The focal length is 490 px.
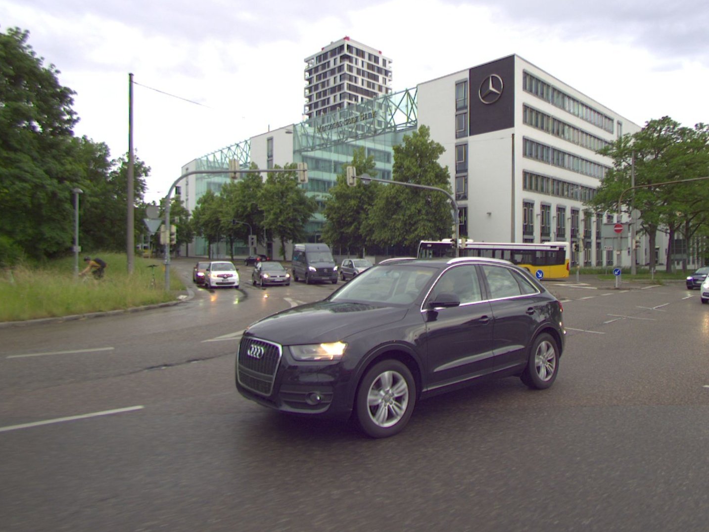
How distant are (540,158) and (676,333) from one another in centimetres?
4753

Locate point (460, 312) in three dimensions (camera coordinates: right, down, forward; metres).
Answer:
(1.06, 0.44, 4.85)

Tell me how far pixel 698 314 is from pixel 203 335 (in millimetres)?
13422

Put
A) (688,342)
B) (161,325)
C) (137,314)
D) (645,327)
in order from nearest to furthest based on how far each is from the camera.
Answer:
(688,342) → (645,327) → (161,325) → (137,314)

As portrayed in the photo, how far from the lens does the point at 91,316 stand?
47.9ft

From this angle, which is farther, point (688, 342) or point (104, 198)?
point (104, 198)

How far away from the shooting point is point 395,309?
4640mm

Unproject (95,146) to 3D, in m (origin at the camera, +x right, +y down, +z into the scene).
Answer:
(-22.66, -10.13, 44.05)

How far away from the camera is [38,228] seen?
24.4 meters

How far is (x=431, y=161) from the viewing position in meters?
49.3

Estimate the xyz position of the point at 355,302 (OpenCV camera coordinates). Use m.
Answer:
(0.02, 0.36, 4.99)

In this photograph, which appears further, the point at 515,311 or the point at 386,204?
the point at 386,204

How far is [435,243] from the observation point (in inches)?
1559

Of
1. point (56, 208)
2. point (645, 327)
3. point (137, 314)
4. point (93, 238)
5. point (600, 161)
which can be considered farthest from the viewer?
point (600, 161)

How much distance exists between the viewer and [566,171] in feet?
191

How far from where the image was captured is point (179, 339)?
10.1 metres

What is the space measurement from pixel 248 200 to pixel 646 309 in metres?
65.0

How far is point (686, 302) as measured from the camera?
17.7 m

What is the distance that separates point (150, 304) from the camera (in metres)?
17.6

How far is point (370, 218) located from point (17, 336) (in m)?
40.6

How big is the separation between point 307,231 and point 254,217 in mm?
8778

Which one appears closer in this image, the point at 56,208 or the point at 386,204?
the point at 56,208

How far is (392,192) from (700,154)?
2751 centimetres
